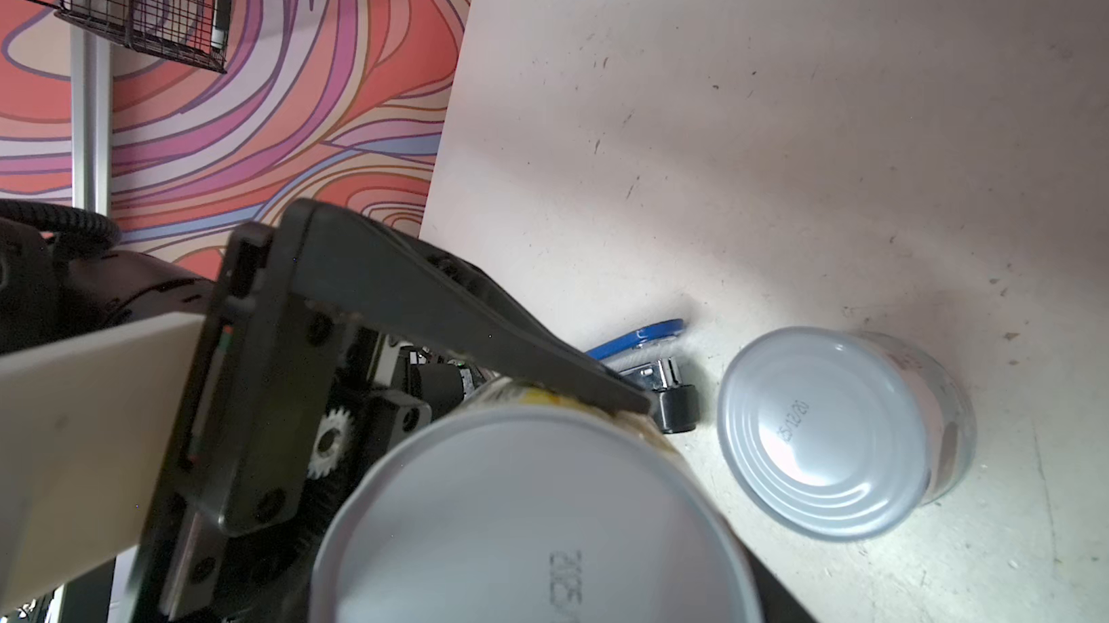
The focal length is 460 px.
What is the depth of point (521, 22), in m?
0.483
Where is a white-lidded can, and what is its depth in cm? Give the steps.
Pixel: (845, 418)
Edges: (836, 539), (854, 334)
Apparent size = √((854 − 836)² + (539 − 334)²) = 206 px
Real size ≈ 7.0 cm
Depth = focal length × real size / apparent size = 460 × 7.0 / 206 = 15.6 cm
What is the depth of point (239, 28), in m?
0.538
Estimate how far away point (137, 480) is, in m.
0.101
